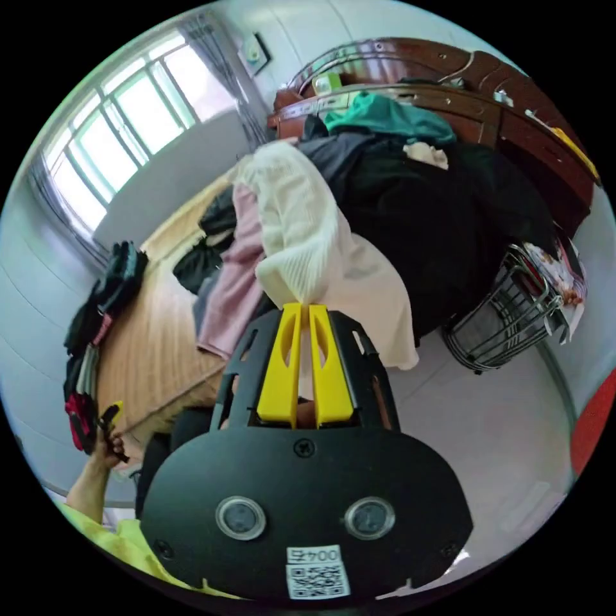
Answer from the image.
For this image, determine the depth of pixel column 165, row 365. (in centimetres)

44.6 cm

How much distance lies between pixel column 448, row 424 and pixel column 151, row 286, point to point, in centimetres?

175.3 cm

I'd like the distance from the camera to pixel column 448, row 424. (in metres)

0.639 m

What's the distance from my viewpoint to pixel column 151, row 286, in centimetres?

79.6 cm

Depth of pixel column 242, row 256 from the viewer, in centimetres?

37.6 cm

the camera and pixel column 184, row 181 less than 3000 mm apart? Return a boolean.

true

